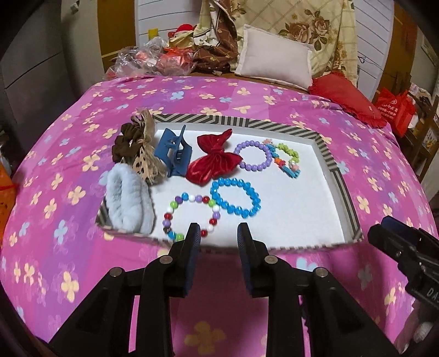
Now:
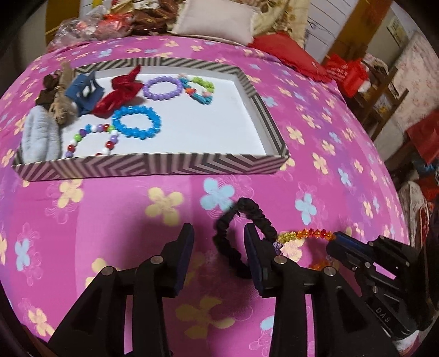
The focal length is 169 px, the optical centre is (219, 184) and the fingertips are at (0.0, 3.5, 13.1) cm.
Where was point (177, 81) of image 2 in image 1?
[265, 148]
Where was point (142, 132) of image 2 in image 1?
[245, 211]
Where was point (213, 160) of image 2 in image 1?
[311, 249]
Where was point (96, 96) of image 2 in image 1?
[186, 156]
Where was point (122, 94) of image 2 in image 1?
[219, 163]
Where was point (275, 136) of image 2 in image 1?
[352, 217]
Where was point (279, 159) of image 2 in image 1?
[355, 243]
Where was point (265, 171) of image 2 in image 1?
[341, 249]
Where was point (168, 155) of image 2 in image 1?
[280, 249]
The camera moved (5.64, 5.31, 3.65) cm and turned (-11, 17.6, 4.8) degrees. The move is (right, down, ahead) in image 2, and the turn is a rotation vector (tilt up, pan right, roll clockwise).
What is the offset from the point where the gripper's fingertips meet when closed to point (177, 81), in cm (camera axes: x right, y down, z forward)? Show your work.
In image 1: (265, 148)
Lens distortion: too large to triangulate
Depth by eye: about 23.8 cm
Right of the camera: about -7.0 cm
Down from the camera: about -17.1 cm
Offset = (right, down, depth) - fingertips = (-7.0, -17.1, 23.8) - (0.0, 3.5, 13.1) = (-7.0, -20.6, 10.7) cm
If I closed now, would that point be between the fingertips? no
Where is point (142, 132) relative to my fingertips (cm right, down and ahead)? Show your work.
In image 1: (245, 211)
Lens distortion: too large to triangulate
Depth by eye: about 17.2 cm
Right of the camera: about -8.8 cm
Down from the camera: about -6.0 cm
Offset = (right, down, depth) - fingertips = (-8.8, -6.0, 17.2) - (0.0, 3.5, 13.1) = (-8.8, -9.5, 4.1) cm
If I closed now, would that point be between the fingertips? no
